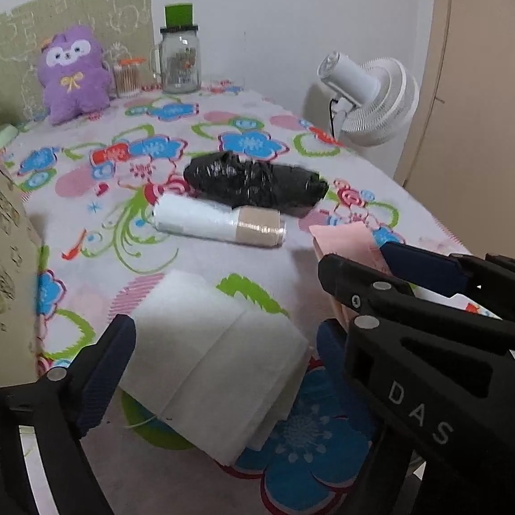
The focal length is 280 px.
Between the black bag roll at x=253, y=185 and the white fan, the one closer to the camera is the black bag roll.
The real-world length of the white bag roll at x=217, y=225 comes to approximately 10 centimetres.
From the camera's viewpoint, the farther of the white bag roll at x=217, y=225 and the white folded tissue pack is the white bag roll.
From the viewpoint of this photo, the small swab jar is 46 centimetres away.
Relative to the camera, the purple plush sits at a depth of 37 centimetres.
